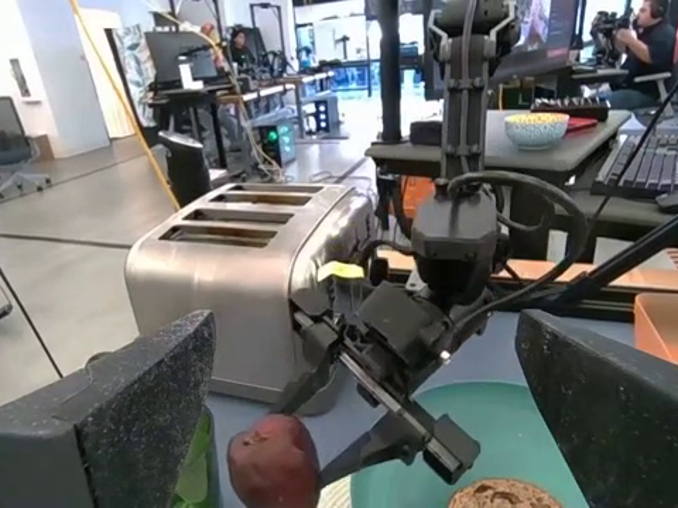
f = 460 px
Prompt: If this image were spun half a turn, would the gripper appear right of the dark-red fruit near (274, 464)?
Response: No.

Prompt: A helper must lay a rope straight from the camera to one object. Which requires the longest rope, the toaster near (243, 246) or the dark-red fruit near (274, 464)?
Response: The toaster.

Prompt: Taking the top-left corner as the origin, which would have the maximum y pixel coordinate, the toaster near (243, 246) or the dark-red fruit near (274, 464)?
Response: The dark-red fruit.

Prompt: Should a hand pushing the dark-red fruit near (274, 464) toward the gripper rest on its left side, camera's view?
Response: Yes.

